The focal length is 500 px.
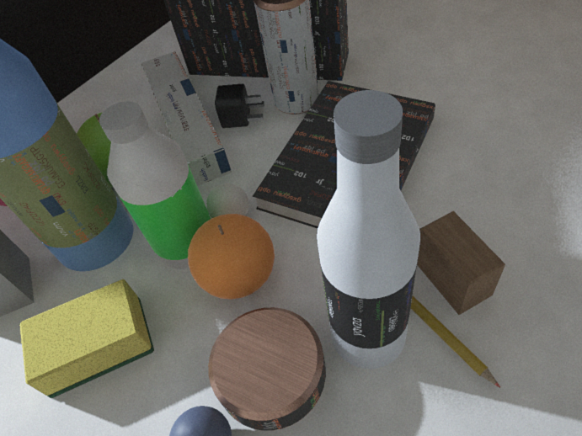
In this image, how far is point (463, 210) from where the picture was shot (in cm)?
45.8

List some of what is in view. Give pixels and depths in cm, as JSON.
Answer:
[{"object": "bottle", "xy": [368, 234], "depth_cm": 25.4}, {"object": "sponge", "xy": [84, 339], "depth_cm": 38.5}, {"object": "plug", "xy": [237, 106], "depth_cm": 53.6}, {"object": "ball", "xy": [227, 200], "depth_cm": 45.2}]

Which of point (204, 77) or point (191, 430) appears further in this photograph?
point (204, 77)

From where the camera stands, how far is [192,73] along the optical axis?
2.080ft

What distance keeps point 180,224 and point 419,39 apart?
0.404 metres

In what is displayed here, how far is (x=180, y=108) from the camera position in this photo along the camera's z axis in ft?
1.781

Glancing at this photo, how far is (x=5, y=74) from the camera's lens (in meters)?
0.328

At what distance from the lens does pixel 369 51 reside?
62.2 centimetres

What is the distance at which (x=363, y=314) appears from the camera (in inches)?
12.05

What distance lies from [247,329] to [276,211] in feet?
0.459

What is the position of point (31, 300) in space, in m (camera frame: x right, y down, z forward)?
(-0.233, 0.075, 0.452)

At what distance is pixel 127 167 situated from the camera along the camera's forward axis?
1.194 ft

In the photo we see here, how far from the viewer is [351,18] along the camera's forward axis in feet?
2.204

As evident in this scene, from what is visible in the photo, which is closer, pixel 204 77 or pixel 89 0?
pixel 204 77

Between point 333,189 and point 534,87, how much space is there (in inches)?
10.72

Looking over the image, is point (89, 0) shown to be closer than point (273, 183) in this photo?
No

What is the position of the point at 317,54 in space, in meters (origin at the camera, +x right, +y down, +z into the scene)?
(0.030, -0.189, 0.570)

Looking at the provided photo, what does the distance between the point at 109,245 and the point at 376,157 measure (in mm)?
321
